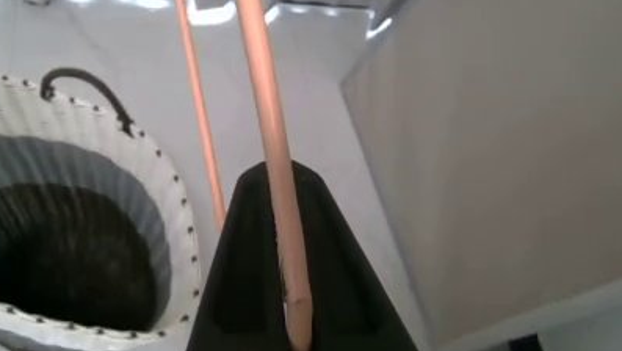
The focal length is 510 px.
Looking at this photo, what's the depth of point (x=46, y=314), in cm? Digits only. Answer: 94.3
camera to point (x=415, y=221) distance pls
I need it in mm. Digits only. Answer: 1293
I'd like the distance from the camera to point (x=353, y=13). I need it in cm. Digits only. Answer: 173.8
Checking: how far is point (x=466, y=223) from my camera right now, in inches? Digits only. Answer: 45.8
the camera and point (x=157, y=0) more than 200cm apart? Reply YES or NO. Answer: NO
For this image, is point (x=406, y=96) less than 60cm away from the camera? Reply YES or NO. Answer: NO
